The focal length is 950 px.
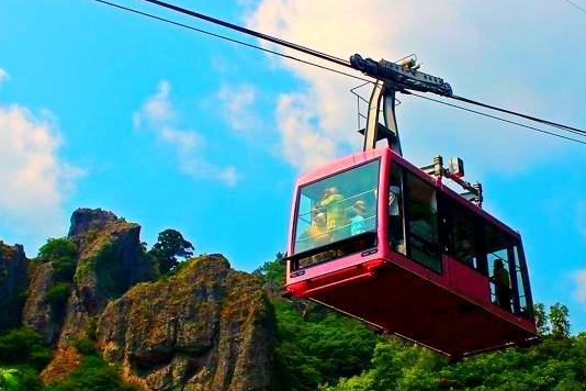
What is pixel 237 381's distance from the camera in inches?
2041

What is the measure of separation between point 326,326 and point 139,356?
60.3ft

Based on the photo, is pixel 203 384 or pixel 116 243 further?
pixel 116 243

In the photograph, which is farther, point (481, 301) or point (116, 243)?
point (116, 243)

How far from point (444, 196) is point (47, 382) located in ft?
156

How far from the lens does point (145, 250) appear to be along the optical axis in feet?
250

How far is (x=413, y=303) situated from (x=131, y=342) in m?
45.0

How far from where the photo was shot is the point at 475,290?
14.7m

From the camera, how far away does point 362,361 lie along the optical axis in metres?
63.4

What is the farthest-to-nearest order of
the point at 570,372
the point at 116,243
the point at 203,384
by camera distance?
the point at 116,243 → the point at 203,384 → the point at 570,372

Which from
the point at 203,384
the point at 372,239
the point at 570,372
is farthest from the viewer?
the point at 203,384

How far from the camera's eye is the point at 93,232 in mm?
74341

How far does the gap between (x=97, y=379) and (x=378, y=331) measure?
41426 mm

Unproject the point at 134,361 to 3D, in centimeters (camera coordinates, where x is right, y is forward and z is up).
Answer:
(-942, 5650, -987)

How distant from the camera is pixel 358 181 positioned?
13770 mm

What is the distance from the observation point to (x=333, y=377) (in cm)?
6325

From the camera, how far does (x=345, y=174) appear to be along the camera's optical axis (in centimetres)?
1403

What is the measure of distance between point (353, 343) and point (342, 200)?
5264cm

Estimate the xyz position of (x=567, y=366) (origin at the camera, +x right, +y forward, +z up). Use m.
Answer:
(9.71, 33.95, -6.03)

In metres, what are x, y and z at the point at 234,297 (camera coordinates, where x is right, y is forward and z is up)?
(-3.51, 56.85, -6.06)

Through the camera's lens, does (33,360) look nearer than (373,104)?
No

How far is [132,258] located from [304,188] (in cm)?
5859

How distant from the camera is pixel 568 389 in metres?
32.3
